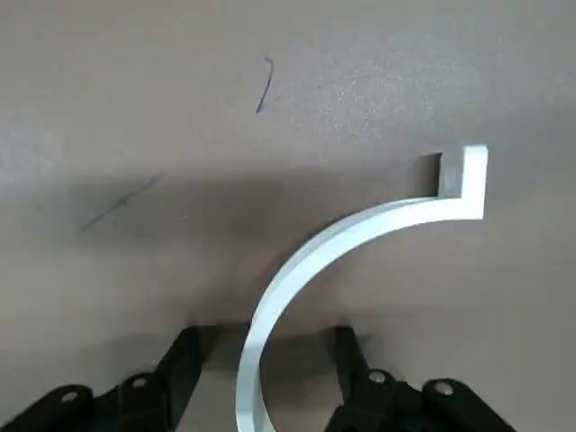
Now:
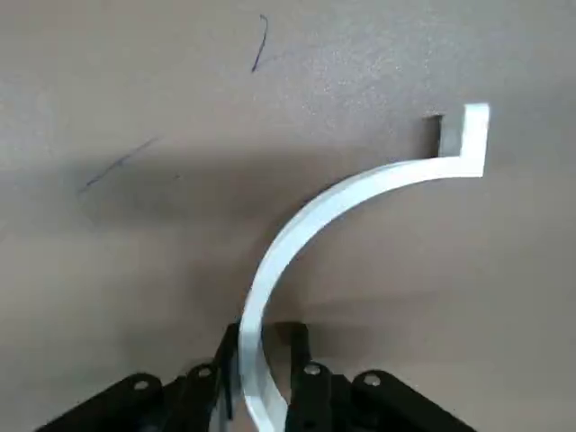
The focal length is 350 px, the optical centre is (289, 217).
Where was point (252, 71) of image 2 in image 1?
[257, 112]
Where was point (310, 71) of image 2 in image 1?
[315, 111]
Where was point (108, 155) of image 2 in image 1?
[114, 192]
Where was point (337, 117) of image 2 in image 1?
[342, 155]
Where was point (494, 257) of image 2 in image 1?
[500, 292]
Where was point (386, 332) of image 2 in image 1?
[393, 368]
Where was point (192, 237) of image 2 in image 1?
[197, 273]
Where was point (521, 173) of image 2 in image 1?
[525, 209]
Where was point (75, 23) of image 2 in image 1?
[85, 66]
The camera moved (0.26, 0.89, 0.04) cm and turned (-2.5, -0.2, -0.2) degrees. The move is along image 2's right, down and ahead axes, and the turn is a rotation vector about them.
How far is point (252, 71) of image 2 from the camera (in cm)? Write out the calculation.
Match in image 1: (257, 112)
Lens distortion: small
Without the rotation = (257, 112) rotated by (2.5, 0.2, 0.2) degrees = (258, 95)
Shift in y = 95 - 71 = 24 px
Pixels from centre = 95 - 217 = -122 px
Depth = (focal length × move down - pixels from centre × move ahead) / shift = (350 × 0.89 - (-122) × 0.04) / 24 = (311.5 - (-4.88)) / 24 = 316.38 / 24 = 13.2 cm
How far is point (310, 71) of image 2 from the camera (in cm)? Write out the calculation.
Match in image 1: (315, 111)
Lens distortion: small
Without the rotation = (315, 111) rotated by (2.5, 0.2, 0.2) degrees = (317, 94)
Shift in y = 94 - 71 = 23 px
Pixels from centre = 94 - 217 = -123 px
Depth = (focal length × move down - pixels from centre × move ahead) / shift = (350 × 0.89 - (-123) × 0.04) / 23 = (311.5 - (-4.92)) / 23 = 316.42 / 23 = 13.8 cm
